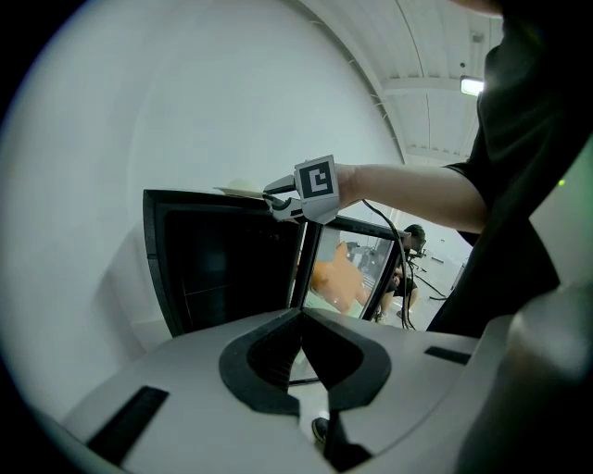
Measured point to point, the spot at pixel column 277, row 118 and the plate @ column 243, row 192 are 0.810 metres apart.
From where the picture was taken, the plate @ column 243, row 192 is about 0.280 metres away.
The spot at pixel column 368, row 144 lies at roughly 1.499 metres from the camera.
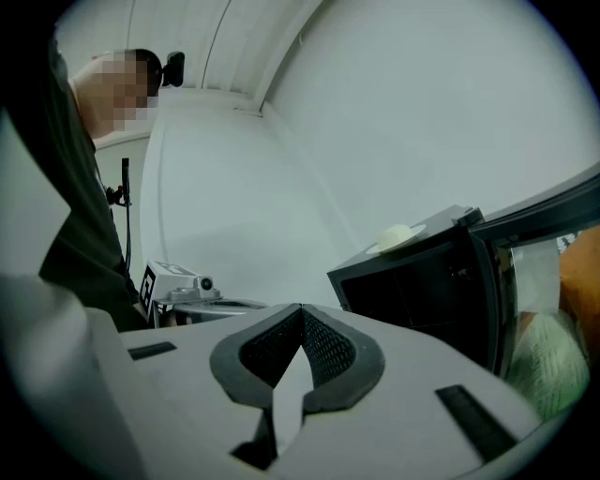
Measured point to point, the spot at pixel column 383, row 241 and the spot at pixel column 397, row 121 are 0.725 metres apart.
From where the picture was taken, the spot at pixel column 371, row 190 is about 0.749 metres away.
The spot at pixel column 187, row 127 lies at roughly 0.748 metres from the camera.
